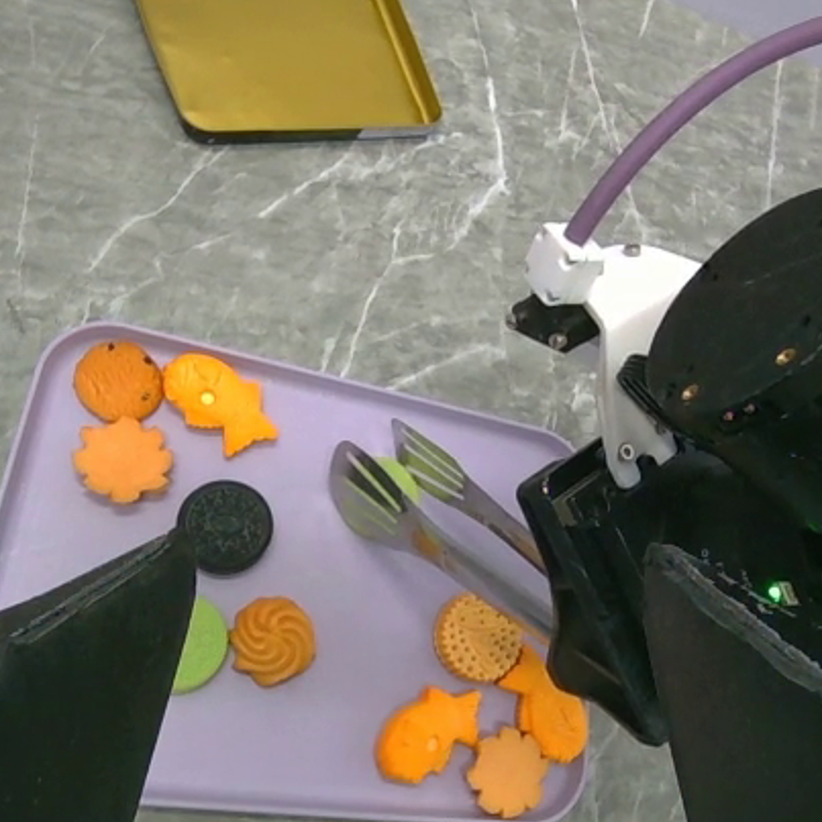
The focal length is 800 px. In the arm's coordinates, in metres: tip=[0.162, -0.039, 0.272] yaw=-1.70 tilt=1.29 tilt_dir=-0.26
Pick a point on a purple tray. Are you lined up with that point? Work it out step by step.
Purple tray: pixel (243, 747)
Going straight down, the gripper lands at: (207, 688)
Gap right in the image ≈ 0.020 m
Gap up in the image ≈ -0.026 m
Image right, in the arm's axes = (cos(yaw), sin(yaw)) = (cos(-1.70), sin(-1.70)) = (-0.129, -0.992)
Image up, in the arm's axes = (-sin(yaw), cos(yaw)) = (0.992, -0.129)
Move = gap right × image right + gap up × image up = 0.020 × (-0.129, -0.992) + (-0.026) × (0.992, -0.129) = (-0.028, -0.016) m
New position = tip + move = (0.162, -0.039) + (-0.028, -0.016) = (0.134, -0.055) m
Length of the move = √((-0.028)² + (-0.016)²) = 0.032 m
Lined up (within 0.02 m)? 0.032 ≥ 0.02, so no
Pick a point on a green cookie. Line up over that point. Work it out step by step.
Green cookie: pixel (209, 639)
Going straight down, the gripper lands at: (207, 688)
Gap right in the image ≈ -0.003 m
Gap up in the image ≈ 0.021 m
Image right, in the arm's axes = (cos(yaw), sin(yaw)) = (cos(-1.70), sin(-1.70)) = (-0.129, -0.992)
Image up, in the arm's axes = (-sin(yaw), cos(yaw)) = (0.992, -0.129)
Move = gap right × image right + gap up × image up = -0.003 × (-0.129, -0.992) + 0.021 × (0.992, -0.129) = (0.021, 0.000) m
New position = tip + move = (0.162, -0.039) + (0.021, 0.000) = (0.183, -0.039) m
Length of the move = √(0.021² + 0.000²) = 0.021 m
Lined up before the move (within 0.02 m)? 0.021 ≥ 0.02, so no
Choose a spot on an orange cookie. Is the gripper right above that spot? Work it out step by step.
Orange cookie: pixel (117, 376)
Going straight down, the gripper lands at: (207, 688)
Gap right in the image ≈ -0.062 m
Gap up in the image ≈ 0.143 m
Image right, in the arm's axes = (cos(yaw), sin(yaw)) = (cos(-1.70), sin(-1.70)) = (-0.129, -0.992)
Image up, in the arm's axes = (-sin(yaw), cos(yaw)) = (0.992, -0.129)
Move = gap right × image right + gap up × image up = -0.062 × (-0.129, -0.992) + 0.143 × (0.992, -0.129) = (0.150, 0.043) m
New position = tip + move = (0.162, -0.039) + (0.150, 0.043) = (0.312, 0.004) m
Length of the move = √(0.150² + 0.043²) = 0.156 m
Lined up (within 0.02 m)? 0.156 ≥ 0.02, so no
